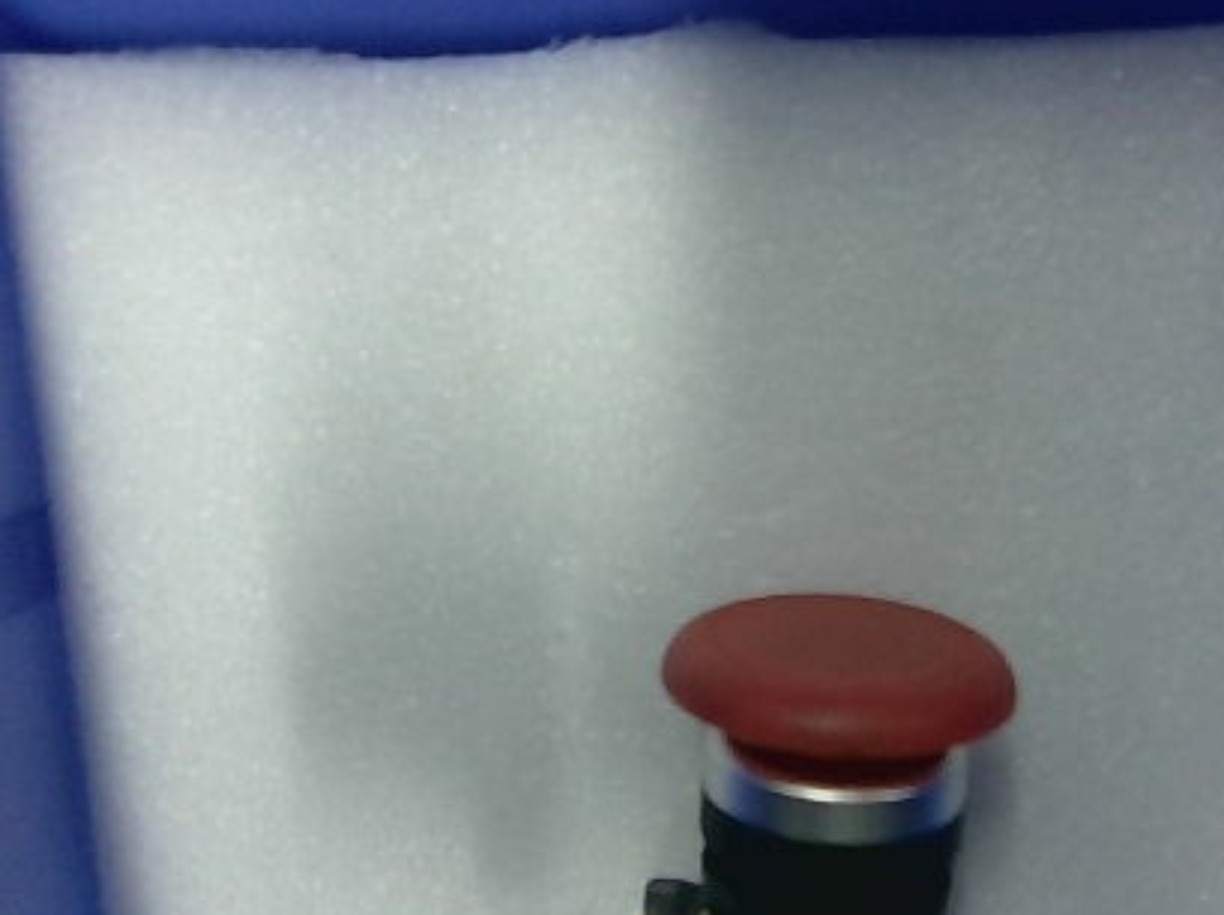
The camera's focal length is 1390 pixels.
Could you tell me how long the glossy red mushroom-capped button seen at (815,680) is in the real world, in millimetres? Probably 37 millimetres.
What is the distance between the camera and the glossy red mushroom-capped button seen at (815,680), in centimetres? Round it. The glossy red mushroom-capped button seen at (815,680) sits about 14 centimetres away.
